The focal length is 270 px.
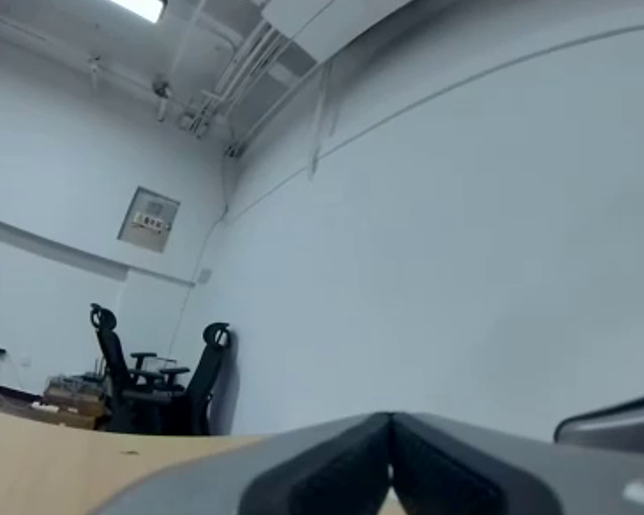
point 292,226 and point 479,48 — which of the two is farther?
point 292,226

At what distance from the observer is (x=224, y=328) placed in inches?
64.09

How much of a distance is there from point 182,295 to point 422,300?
8.273ft

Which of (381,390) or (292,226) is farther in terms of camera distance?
(292,226)

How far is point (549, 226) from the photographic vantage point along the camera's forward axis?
0.471 meters

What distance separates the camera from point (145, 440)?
67.5cm

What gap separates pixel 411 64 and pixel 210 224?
7.809 ft

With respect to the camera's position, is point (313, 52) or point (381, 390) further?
point (313, 52)

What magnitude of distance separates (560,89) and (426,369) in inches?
35.60

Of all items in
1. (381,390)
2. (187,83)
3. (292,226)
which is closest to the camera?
(381,390)

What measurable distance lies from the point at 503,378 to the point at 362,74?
182.1 centimetres

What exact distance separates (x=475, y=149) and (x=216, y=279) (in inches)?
87.72

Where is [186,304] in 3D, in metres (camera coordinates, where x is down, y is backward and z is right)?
(0.438, -2.562, -1.354)

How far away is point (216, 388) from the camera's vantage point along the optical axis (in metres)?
1.649

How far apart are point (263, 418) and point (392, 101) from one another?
1584 millimetres

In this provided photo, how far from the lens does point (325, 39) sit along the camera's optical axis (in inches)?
55.50

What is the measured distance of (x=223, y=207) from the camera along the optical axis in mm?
2914

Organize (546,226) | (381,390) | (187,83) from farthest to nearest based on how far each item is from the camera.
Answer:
1. (187,83)
2. (381,390)
3. (546,226)

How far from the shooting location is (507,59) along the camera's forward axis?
0.699 m

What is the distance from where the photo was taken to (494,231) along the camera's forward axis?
580mm

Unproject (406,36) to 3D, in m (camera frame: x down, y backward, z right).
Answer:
(-1.363, -1.331, 0.445)

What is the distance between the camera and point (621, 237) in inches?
13.21

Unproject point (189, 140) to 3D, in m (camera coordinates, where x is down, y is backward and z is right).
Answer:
(-1.261, -2.743, -1.446)
